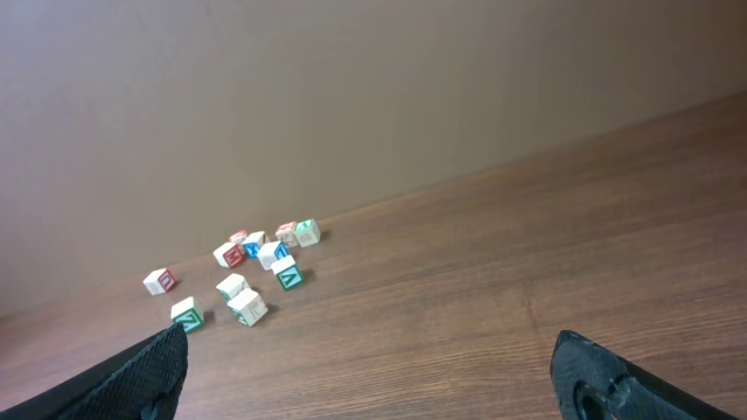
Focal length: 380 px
How far apart sideways are the gripper tips and the green-marked cube at (286,270), and in what direction?
4.4 inches to the left
If the gripper moves 34 inches in the direction it points, is it still short of the green-marked cube at (286,270), or not? Write 1 for yes and 0 for no.
0
